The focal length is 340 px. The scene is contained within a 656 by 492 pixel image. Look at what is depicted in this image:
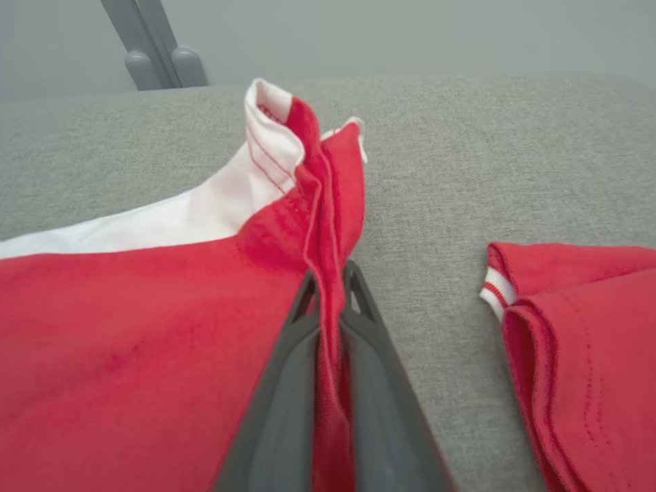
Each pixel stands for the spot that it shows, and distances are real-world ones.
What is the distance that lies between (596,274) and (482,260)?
45mm

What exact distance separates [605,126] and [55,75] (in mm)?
665

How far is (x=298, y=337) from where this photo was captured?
75 millimetres

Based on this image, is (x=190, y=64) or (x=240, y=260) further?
(x=190, y=64)

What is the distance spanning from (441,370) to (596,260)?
0.083m

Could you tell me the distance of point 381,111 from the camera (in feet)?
0.734

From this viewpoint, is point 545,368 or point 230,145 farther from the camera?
point 230,145

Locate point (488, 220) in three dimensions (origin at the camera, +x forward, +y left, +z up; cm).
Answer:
(17.8, -8.3, 1.3)

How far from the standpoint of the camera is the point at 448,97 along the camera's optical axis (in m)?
0.235

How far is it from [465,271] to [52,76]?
62.9 centimetres

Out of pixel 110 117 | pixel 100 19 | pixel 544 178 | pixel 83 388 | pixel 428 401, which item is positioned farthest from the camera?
pixel 100 19

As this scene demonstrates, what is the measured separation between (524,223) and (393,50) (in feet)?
1.329

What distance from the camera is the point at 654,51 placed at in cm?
49.4

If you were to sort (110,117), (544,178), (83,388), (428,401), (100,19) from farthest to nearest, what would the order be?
(100,19) > (110,117) > (544,178) > (428,401) > (83,388)

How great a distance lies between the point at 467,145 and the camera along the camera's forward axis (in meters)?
0.207

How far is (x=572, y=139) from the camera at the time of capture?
21.5 centimetres

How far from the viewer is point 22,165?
7.63 inches

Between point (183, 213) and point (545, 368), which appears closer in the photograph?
point (545, 368)

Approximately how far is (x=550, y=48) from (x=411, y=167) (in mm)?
472

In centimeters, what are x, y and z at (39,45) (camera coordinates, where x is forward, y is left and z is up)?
(43.5, 39.8, 27.7)

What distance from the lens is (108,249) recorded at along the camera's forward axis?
0.146 m

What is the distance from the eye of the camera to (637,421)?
113mm

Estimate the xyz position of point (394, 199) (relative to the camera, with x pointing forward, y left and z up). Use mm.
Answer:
(183, -36, 25)
